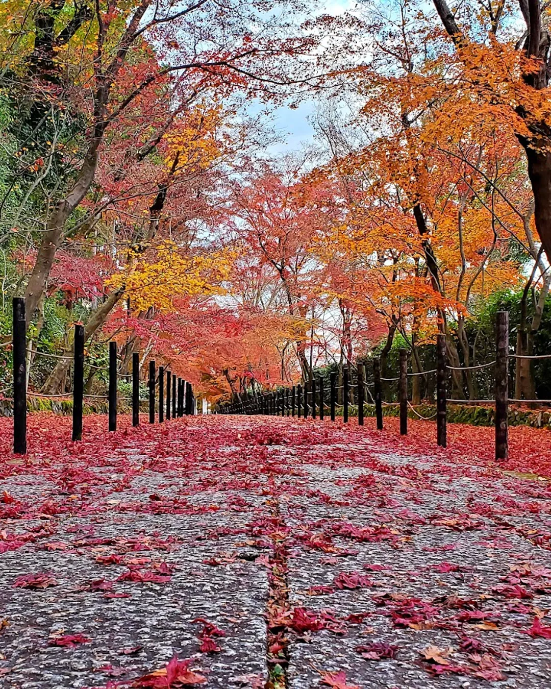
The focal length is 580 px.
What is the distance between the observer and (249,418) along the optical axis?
1728cm

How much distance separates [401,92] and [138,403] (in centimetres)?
670

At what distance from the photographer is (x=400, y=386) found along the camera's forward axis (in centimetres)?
878

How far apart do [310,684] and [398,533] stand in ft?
4.98

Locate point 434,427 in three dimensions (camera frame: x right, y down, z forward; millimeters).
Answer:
(3471, 1822, 12773)

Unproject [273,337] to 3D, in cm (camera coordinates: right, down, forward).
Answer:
(-8, -23, 1956)

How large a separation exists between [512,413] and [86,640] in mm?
12375

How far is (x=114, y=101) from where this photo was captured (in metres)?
11.1

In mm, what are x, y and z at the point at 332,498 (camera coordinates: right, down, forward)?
(336, 913, 3459)

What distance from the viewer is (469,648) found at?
1.40 m

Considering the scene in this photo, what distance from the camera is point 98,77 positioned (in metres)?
9.31

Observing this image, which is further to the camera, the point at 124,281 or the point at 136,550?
the point at 124,281

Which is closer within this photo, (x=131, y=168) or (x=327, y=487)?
(x=327, y=487)

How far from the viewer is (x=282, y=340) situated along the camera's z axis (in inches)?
817

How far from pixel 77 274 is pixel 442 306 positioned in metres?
8.07

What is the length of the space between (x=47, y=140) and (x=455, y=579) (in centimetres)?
1333

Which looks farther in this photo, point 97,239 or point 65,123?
point 97,239

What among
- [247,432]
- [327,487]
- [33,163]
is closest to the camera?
[327,487]

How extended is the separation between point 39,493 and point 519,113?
25.4 feet

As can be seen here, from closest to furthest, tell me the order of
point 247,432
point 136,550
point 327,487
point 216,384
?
point 136,550
point 327,487
point 247,432
point 216,384

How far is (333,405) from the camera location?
43.7 feet

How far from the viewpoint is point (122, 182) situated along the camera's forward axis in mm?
13180

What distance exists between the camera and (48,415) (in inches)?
472
